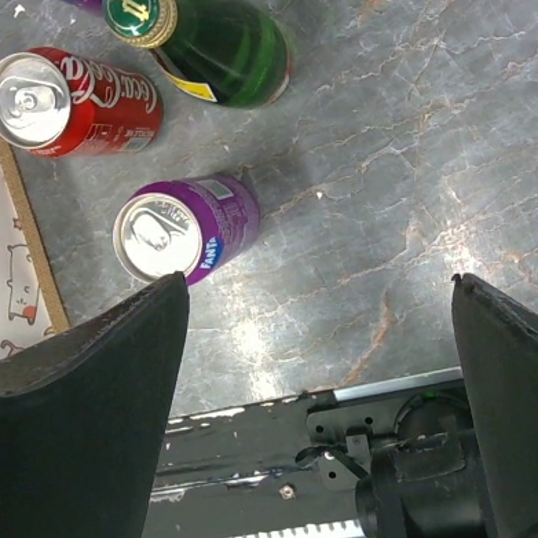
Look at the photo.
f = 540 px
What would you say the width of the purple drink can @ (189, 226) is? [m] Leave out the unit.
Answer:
0.060
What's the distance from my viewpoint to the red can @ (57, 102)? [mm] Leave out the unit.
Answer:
303
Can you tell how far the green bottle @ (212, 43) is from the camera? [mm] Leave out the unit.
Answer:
264
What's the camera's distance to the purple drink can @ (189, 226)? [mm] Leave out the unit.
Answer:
302
